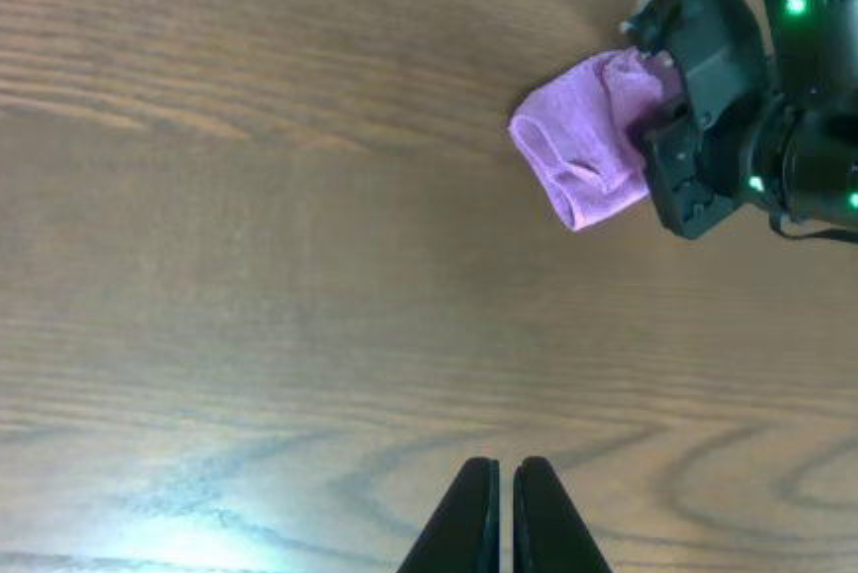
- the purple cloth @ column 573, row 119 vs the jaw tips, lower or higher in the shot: higher
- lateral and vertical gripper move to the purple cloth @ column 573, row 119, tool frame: right: 0.050 m; down: 0.038 m
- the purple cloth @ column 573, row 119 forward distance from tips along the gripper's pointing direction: 0.381 m
